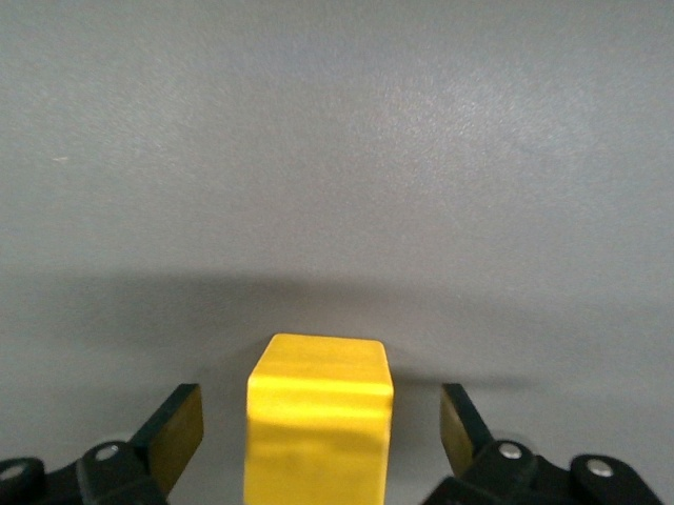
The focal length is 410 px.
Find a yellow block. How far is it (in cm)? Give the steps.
Position in the image: (319, 389)
Edges: (247, 418), (389, 423)
Size in pixels = sqrt((389 - 247)^2 + (423 - 418)^2) = 142 px
Physical size: about 4.5 cm
Distance = focal length * physical size / size in pixels = 410 * 4.5 / 142 = 13.0 cm
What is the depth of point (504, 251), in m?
0.180
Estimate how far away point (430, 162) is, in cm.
17.7
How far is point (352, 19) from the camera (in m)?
0.171
